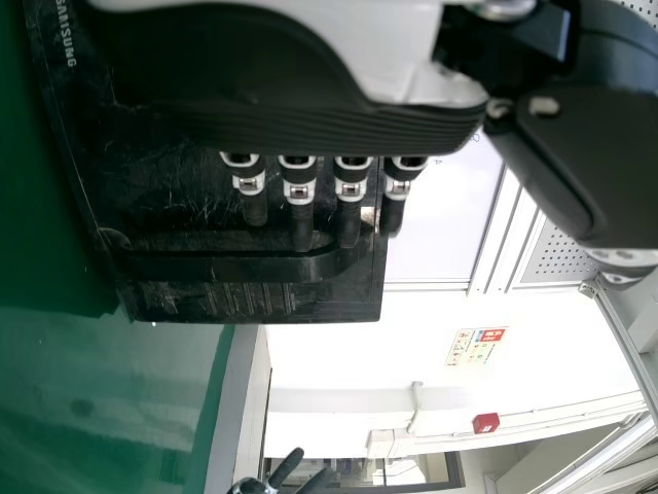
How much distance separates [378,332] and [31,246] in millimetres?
829

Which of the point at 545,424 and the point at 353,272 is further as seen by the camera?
the point at 545,424

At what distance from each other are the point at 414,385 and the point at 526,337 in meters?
0.359

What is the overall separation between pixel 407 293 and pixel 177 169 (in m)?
0.674

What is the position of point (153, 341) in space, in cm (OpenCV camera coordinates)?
(-20.2, 11.6, 40.3)

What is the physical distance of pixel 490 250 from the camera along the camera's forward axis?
0.721 metres

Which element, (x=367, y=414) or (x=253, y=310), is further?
(x=367, y=414)

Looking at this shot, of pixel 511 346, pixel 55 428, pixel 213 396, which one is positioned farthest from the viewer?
pixel 511 346

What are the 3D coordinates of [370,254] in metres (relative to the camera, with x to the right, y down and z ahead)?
(0.023, 0.013, 0.271)

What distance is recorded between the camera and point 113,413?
30.3 cm

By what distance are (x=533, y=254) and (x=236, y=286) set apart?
0.645 meters

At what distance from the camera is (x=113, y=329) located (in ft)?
1.041

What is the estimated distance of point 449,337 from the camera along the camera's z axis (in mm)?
960

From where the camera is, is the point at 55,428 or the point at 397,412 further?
the point at 397,412

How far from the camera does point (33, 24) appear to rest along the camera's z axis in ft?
0.542

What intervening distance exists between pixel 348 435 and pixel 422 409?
0.296m

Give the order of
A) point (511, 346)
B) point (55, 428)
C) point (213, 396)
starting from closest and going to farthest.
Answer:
point (55, 428)
point (213, 396)
point (511, 346)

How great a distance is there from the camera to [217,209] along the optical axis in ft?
0.808

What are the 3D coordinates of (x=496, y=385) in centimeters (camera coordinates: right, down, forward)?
(49.5, 46.3, 112.4)

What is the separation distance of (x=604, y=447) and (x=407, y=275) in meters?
1.749

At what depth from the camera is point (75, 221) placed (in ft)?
0.857

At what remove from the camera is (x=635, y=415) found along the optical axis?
1.373m

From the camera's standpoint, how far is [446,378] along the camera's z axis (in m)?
1.091
